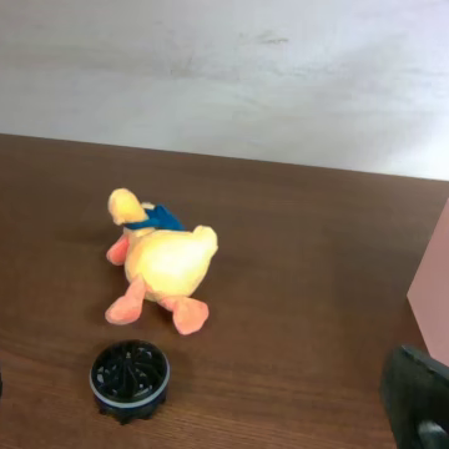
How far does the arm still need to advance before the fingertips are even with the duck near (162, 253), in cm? 20.9
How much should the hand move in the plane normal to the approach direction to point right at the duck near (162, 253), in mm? left by 24 / down by 90
